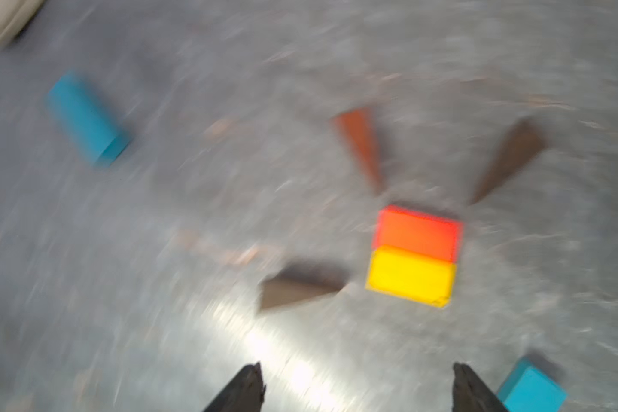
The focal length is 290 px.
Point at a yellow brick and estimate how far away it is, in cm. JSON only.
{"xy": [411, 276], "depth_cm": 21.5}
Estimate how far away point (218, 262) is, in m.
0.257
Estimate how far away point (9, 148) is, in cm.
30.3
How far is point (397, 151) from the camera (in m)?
0.238
